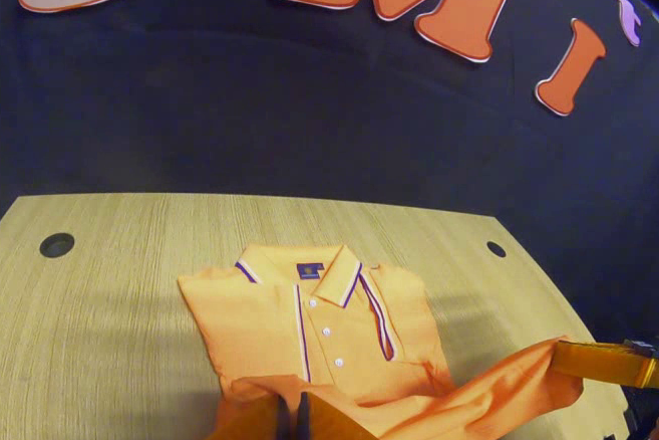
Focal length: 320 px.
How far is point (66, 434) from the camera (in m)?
0.20
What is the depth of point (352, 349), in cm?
34.4
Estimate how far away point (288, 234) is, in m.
0.50
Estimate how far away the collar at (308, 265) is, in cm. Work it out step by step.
Physical size ≈ 15.9 cm
Edge pixels: (246, 249), (357, 279)
Apparent size = √((357 − 246)² + (279 − 249)²) = 115 px
Distance = focal length × physical size / apparent size = 320 × 15.9 / 115 = 44.2 cm
